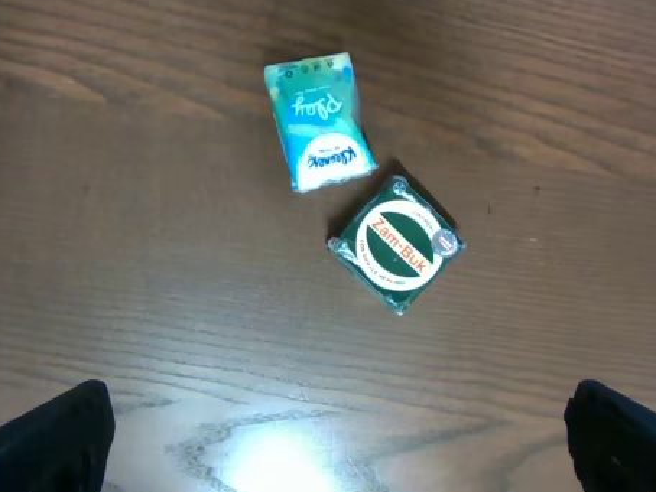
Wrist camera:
* **grip width for the mint-green packet near 312,82:** 0.049 metres
* **the green Zam-Buk tin near 399,243 z distance from camera:** 0.291 metres
* **the green Zam-Buk tin near 399,243 physical width:** 0.063 metres
* **the mint-green packet near 312,82 z distance from camera:** 0.274 metres
